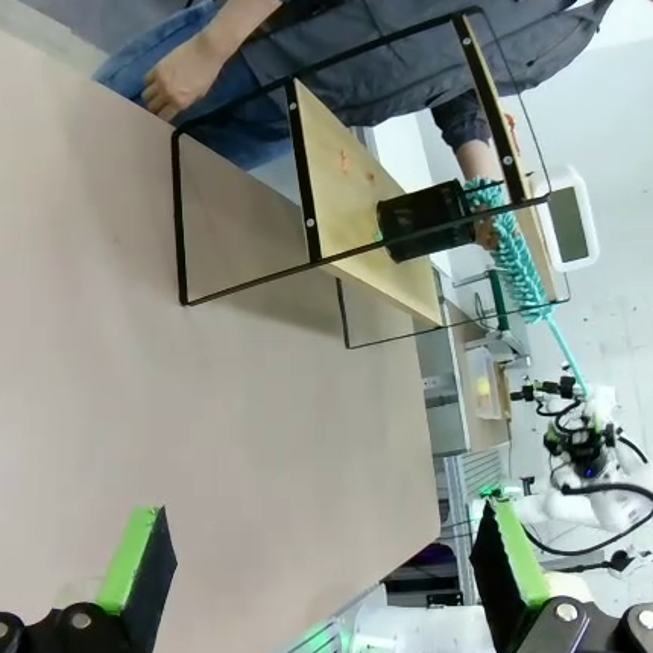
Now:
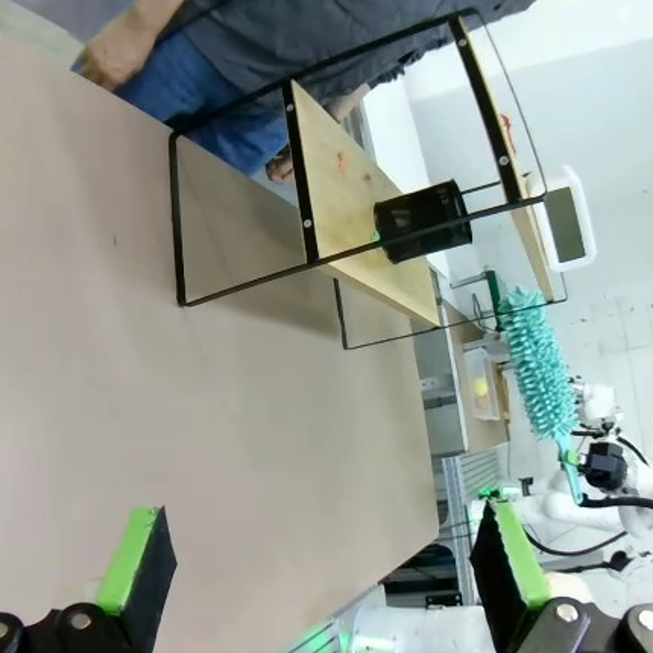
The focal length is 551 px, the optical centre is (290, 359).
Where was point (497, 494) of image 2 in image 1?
[498, 493]
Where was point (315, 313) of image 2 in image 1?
[318, 313]
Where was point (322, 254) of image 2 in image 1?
[325, 253]
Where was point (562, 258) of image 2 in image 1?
[565, 258]
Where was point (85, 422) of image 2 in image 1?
[86, 422]
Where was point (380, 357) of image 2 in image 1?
[382, 356]
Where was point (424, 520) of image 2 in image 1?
[425, 519]
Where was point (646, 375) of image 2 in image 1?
[648, 375]
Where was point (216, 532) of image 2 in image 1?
[217, 531]
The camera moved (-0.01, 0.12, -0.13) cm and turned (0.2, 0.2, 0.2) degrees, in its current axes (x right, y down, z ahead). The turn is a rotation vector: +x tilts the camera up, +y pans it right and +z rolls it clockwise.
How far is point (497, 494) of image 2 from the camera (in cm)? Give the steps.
In image 1: (498, 493)
Lens distortion: too large to triangulate
Depth ~ 232.0 cm
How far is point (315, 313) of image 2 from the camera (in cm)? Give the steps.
In image 1: (318, 313)
Lens distortion: small
Without the rotation = (318, 313) rotated by (-0.2, -0.2, -0.2) degrees = (316, 315)
Parallax in y = 315 - 313 = 2 px, too small to triangulate
Depth ~ 81.6 cm
